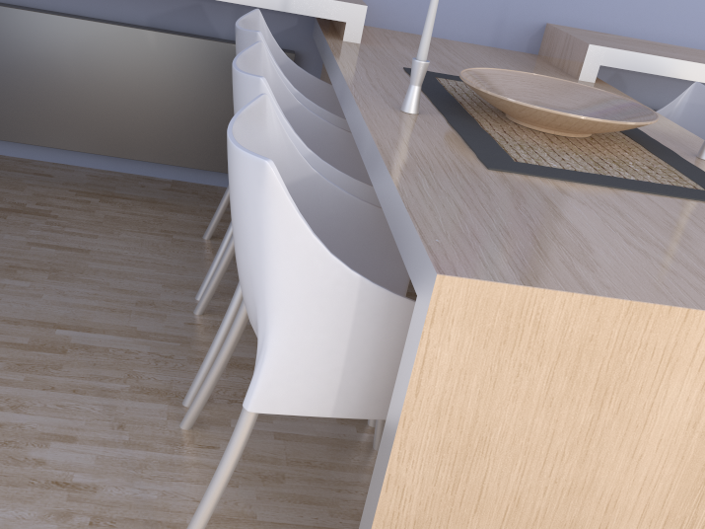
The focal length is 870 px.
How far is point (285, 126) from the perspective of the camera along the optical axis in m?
1.84

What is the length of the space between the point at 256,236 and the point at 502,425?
472 millimetres

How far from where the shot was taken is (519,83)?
2.40 metres

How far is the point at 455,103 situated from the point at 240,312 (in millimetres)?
845

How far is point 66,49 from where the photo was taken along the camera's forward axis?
319 centimetres

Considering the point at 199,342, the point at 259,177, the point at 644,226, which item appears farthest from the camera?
the point at 199,342

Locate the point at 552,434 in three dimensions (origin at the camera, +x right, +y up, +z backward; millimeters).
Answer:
(300, -256, -1330)

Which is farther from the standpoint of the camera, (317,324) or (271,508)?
(271,508)

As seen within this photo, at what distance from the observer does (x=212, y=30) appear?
3.30m

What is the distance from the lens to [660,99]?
3.61 metres

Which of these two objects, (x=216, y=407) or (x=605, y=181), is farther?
(x=216, y=407)

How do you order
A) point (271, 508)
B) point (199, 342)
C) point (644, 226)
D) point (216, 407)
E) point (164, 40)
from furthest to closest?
point (164, 40) → point (199, 342) → point (216, 407) → point (271, 508) → point (644, 226)

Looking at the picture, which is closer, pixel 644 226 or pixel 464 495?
pixel 464 495

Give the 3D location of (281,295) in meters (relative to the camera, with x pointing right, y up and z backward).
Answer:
(-0.11, -0.05, -1.37)

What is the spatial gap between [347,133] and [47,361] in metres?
0.96

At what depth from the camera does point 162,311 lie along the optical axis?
2470 mm

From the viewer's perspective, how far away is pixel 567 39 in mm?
3208

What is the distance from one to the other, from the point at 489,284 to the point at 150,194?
7.61 ft

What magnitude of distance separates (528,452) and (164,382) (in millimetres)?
1080

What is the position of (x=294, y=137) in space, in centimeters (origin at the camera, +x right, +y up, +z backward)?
(-12, 27, -185)

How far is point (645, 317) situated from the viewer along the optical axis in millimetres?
1262

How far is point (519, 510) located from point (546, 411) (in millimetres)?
186

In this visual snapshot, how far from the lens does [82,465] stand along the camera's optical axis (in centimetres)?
178
